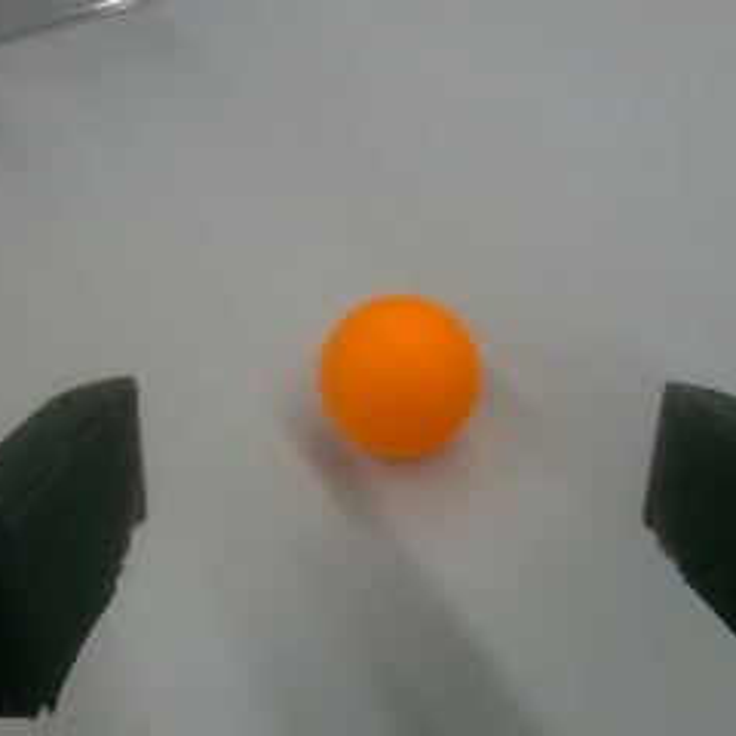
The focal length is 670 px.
From this photo, how wide is the ball?
=> 3.8 cm
depth of the ball
=> 15.1 cm
